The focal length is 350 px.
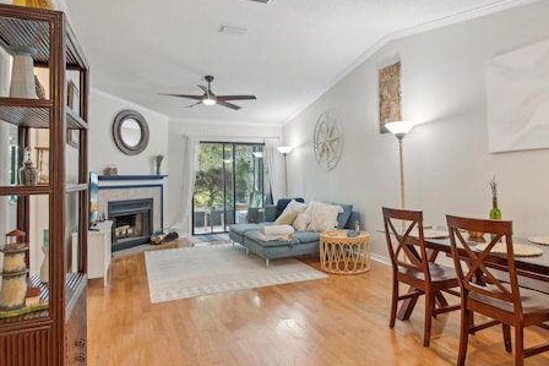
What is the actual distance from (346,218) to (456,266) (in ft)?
10.1

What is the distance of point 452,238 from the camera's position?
7.09ft

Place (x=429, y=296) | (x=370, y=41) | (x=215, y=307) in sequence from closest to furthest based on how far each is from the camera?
1. (x=429, y=296)
2. (x=215, y=307)
3. (x=370, y=41)

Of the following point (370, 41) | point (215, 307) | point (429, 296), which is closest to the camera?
point (429, 296)

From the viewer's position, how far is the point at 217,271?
4698 mm

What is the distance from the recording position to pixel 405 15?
3726 millimetres

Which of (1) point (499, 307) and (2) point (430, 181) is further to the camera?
(2) point (430, 181)

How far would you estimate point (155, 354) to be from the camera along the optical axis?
253 centimetres

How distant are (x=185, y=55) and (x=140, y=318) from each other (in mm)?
3257

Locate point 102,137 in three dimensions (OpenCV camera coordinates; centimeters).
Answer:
(-288, -76, 628)

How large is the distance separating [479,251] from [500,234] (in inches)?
11.4

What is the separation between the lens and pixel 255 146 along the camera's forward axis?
338 inches

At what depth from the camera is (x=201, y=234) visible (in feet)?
26.3

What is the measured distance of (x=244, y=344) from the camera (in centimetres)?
262

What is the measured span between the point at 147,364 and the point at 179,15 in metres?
3.25

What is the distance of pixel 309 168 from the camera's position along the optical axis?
720 cm

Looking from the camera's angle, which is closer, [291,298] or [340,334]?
[340,334]

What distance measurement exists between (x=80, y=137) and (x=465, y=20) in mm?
3677

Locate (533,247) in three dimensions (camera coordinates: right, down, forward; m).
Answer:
(1.65, 0.41, 2.10)

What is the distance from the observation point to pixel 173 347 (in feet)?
8.63

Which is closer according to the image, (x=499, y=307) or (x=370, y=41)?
(x=499, y=307)

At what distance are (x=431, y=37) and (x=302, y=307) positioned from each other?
3.34 m

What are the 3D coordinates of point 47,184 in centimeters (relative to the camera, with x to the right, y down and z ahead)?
(-93, 1, 155)
